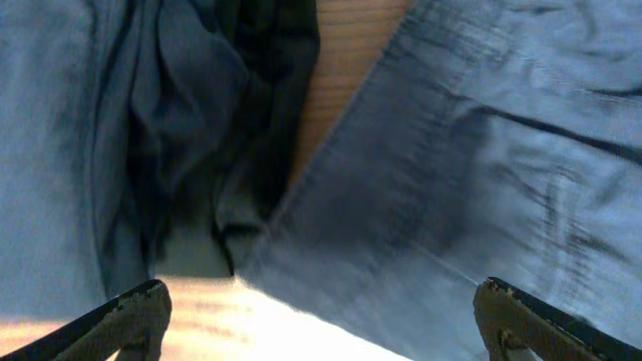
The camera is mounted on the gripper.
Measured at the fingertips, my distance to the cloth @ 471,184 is 113 mm.
